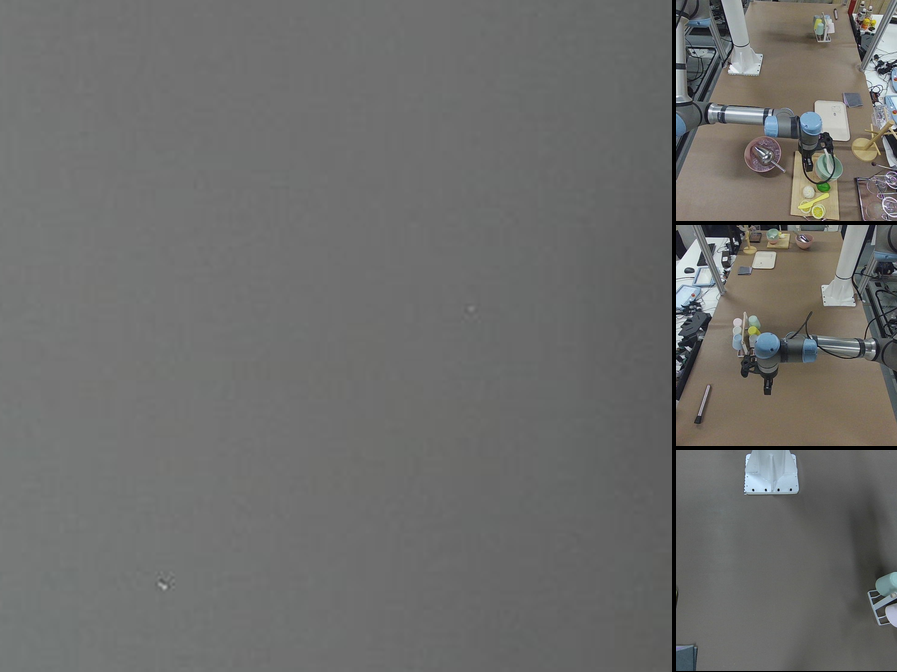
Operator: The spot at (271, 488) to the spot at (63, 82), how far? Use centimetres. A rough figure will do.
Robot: around 17 cm
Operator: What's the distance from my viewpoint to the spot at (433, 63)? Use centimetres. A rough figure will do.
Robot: around 41 cm
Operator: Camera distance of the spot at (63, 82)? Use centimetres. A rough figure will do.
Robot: around 40 cm
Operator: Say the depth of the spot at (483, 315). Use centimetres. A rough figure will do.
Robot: around 42 cm
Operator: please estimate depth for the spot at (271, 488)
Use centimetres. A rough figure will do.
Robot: around 41 cm
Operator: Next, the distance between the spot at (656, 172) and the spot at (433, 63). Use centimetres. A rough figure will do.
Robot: around 9 cm
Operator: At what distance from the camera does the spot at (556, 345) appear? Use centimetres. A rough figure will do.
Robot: around 42 cm
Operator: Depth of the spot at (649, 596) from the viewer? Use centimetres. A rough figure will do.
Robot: around 42 cm
